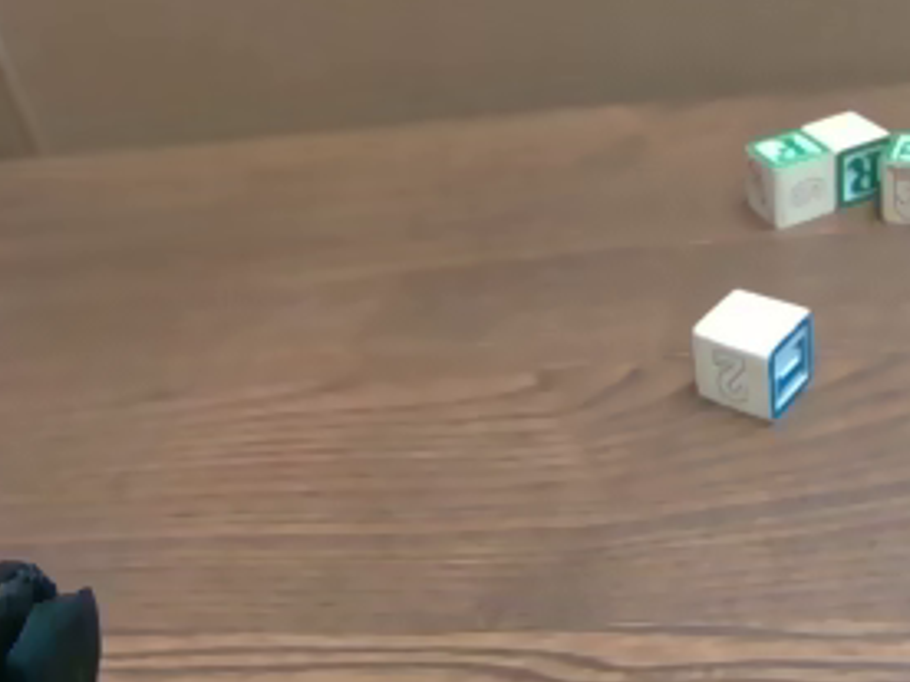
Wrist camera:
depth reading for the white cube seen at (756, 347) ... 35 cm
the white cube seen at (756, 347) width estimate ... 4 cm
